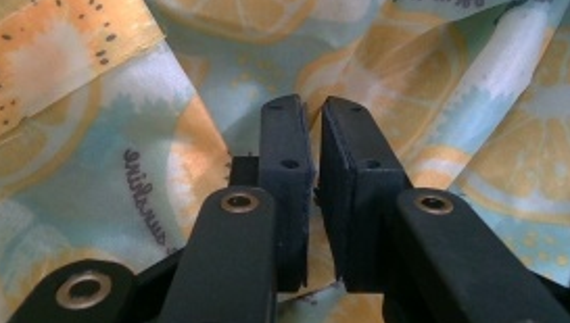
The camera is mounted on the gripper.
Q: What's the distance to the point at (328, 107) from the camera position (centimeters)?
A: Around 11.7 centimeters.
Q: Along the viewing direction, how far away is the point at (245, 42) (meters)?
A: Around 0.117 meters.
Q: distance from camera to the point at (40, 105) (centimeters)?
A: Around 9.5 centimeters.
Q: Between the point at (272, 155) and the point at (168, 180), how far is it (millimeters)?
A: Around 33 millimeters.
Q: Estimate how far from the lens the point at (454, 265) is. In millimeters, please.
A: Around 62 millimeters.
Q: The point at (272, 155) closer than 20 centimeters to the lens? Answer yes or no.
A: Yes.
